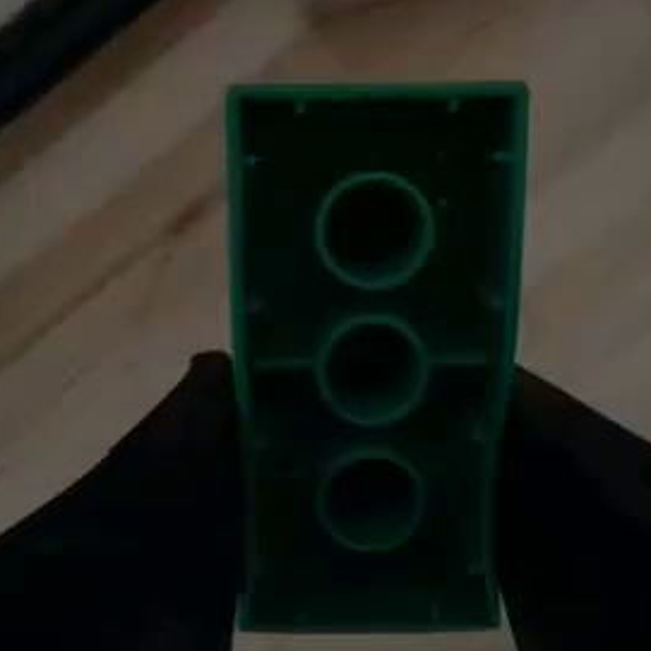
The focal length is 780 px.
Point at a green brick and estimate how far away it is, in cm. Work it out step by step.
Location: (375, 169)
Edge pixels: (378, 85), (378, 630)
Size in pixels = 630 − 85 = 545 px
True size ≈ 6.4 cm
Depth = focal length × true size ÷ size in pixels = 780 × 6.4 ÷ 545 = 9.2 cm
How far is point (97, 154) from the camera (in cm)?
26.5
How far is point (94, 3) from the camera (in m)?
0.25
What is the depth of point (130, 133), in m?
0.26
